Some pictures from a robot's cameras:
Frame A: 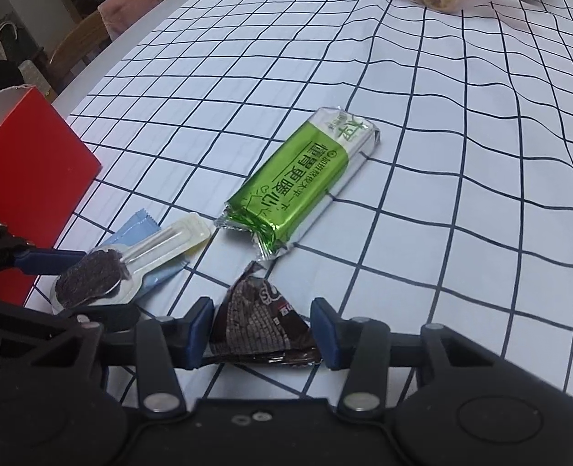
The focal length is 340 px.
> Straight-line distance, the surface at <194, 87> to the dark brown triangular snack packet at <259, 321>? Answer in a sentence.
The distance separating the surface at <194, 87> and the dark brown triangular snack packet at <259, 321> is roughly 27.7 centimeters.
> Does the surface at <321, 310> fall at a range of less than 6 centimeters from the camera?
Nope
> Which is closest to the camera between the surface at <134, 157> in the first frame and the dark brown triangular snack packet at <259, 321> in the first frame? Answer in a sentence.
In the comparison between the surface at <134, 157> in the first frame and the dark brown triangular snack packet at <259, 321> in the first frame, the closer to the camera is the dark brown triangular snack packet at <259, 321> in the first frame.
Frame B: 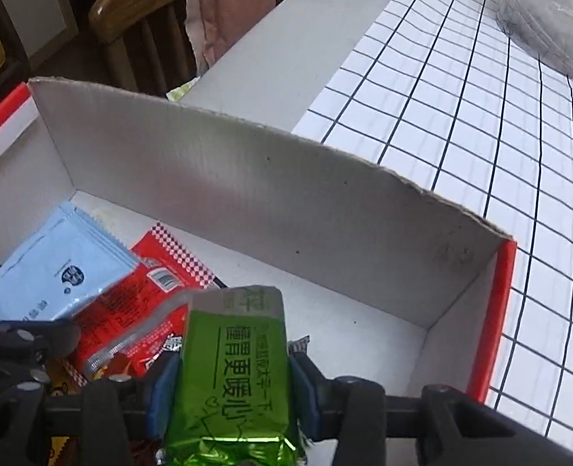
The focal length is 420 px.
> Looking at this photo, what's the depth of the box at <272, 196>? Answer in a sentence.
The distance between the lens and the box at <272, 196> is 21.6 centimeters.
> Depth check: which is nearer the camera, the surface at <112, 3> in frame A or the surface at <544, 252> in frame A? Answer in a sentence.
Depth-wise, of the surface at <112, 3> in frame A and the surface at <544, 252> in frame A, the nearer is the surface at <544, 252> in frame A.
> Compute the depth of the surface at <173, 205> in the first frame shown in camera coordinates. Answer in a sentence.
The camera sees the surface at <173, 205> in the first frame shown at a depth of 24.1 centimeters.
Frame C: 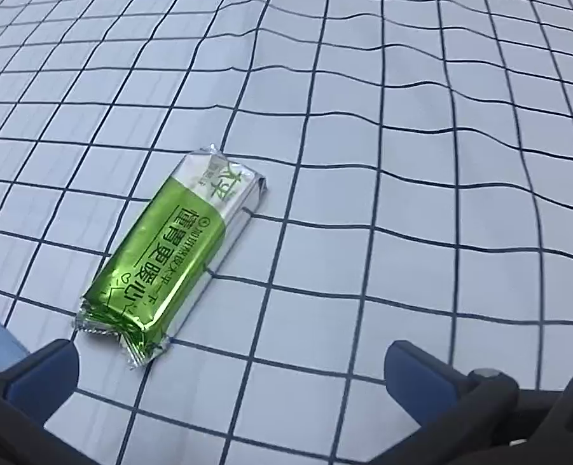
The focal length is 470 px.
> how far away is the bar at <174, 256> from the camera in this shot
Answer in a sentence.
From the lens, the bar at <174, 256> is about 22.6 centimeters away.
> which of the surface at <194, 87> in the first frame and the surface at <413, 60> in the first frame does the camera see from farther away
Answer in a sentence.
Looking at the surface at <194, 87> in the first frame and the surface at <413, 60> in the first frame, the one further back is the surface at <194, 87> in the first frame.
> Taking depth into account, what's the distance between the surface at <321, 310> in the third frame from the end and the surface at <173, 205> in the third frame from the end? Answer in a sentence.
The surface at <321, 310> in the third frame from the end and the surface at <173, 205> in the third frame from the end are 16.3 centimeters apart.
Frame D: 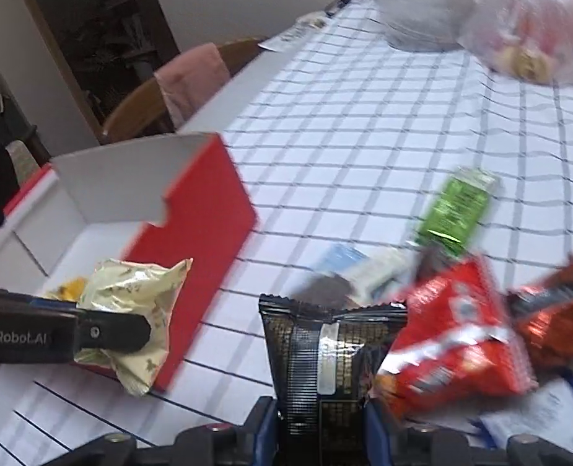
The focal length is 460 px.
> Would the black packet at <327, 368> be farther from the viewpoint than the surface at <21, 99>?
Nope
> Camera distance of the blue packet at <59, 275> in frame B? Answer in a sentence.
The blue packet at <59, 275> in frame B sits 17.4 centimeters from the camera.
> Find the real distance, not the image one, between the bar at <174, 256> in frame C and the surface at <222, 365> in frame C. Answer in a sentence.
Going straight from the bar at <174, 256> in frame C to the surface at <222, 365> in frame C covers 5.7 centimeters.
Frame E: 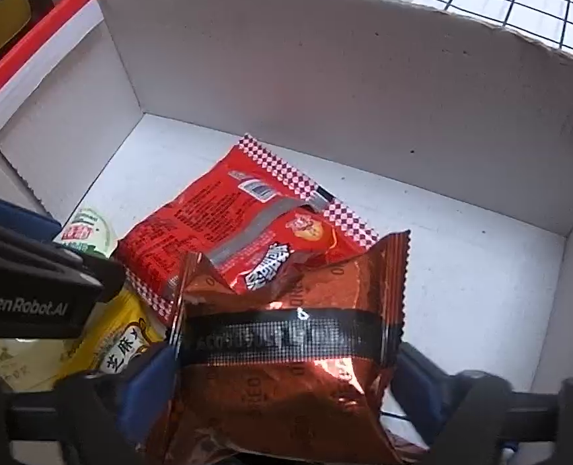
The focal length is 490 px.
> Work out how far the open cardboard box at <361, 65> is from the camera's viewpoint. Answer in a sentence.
Measured from the camera, the open cardboard box at <361, 65> is 21.3 centimeters away.
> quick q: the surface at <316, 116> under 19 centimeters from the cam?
Nope
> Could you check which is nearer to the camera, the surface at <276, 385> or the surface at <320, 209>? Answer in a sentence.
From the camera's viewpoint, the closer of the surface at <276, 385> and the surface at <320, 209> is the surface at <276, 385>.
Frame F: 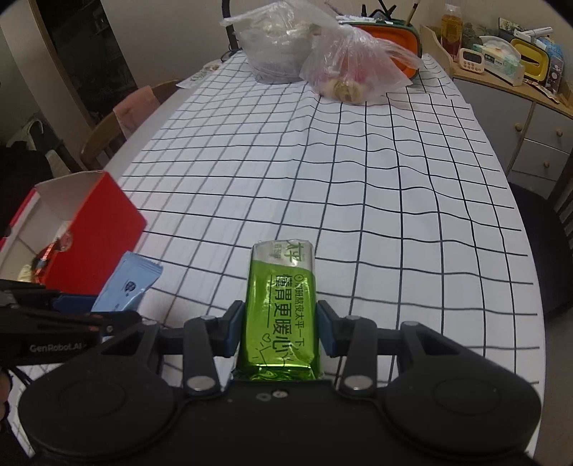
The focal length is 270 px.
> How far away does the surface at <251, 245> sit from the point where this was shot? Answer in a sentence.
The range from the camera to the surface at <251, 245> is 30.7 centimeters.
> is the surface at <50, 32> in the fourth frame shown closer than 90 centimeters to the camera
Nope
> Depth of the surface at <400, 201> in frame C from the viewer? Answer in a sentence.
The image puts the surface at <400, 201> in frame C at a depth of 25.4 centimeters.
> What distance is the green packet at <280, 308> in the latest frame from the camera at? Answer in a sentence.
The image puts the green packet at <280, 308> in the latest frame at a depth of 13.1 centimeters.
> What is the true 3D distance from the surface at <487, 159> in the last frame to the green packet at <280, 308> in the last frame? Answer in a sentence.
The green packet at <280, 308> in the last frame lies at a distance from the surface at <487, 159> in the last frame of about 41.8 centimeters.
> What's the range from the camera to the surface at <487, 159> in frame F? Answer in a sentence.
In camera coordinates, the surface at <487, 159> in frame F has a depth of 31.9 centimeters.
